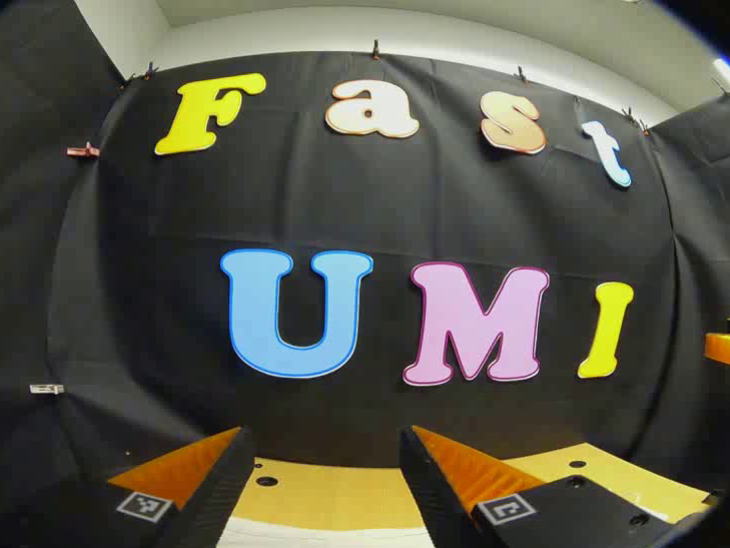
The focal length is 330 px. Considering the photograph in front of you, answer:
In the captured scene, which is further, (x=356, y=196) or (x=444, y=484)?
(x=356, y=196)

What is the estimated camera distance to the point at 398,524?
1.543 ft

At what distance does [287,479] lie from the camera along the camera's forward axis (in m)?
0.648

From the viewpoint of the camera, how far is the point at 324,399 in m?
0.658

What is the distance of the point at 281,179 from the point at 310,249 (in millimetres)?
198

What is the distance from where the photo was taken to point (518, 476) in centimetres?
8.1

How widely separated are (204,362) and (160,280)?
0.242m

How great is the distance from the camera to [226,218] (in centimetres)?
65.6

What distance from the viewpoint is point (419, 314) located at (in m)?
0.684

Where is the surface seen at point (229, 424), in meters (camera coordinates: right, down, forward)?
(-0.328, 0.425, 0.664)

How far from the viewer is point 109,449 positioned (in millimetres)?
532

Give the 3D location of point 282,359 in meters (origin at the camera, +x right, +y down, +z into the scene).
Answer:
(-0.172, 0.205, 0.640)

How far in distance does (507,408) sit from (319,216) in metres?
0.700

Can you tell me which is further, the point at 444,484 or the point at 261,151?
the point at 261,151

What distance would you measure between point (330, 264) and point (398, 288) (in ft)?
0.503

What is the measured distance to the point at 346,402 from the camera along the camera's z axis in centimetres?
66.1

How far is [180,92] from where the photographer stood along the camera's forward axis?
676 mm

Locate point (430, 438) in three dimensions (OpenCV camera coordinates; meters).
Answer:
(0.032, 0.084, 0.127)

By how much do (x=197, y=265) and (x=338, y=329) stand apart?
35.2cm

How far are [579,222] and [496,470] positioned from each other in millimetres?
888

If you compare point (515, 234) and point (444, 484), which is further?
point (515, 234)
